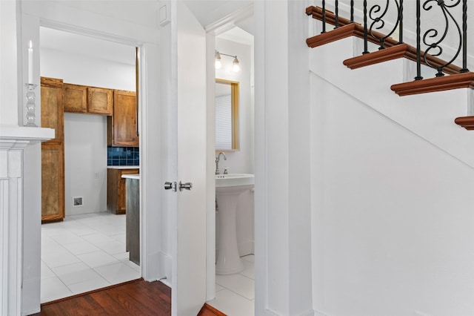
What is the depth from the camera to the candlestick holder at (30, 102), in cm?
206.8
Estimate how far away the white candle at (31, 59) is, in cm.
198.8
